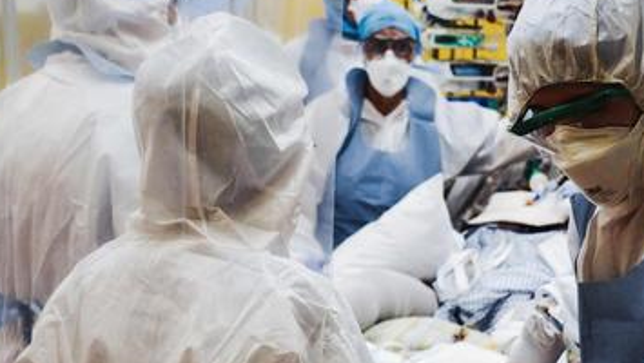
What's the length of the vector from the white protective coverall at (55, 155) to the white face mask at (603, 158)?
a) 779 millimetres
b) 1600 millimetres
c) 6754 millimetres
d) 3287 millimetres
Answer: a) 779 millimetres
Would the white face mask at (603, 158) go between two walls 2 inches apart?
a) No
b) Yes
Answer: a) No
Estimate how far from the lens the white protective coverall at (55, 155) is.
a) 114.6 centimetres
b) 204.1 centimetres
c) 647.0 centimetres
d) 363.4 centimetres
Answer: b) 204.1 centimetres
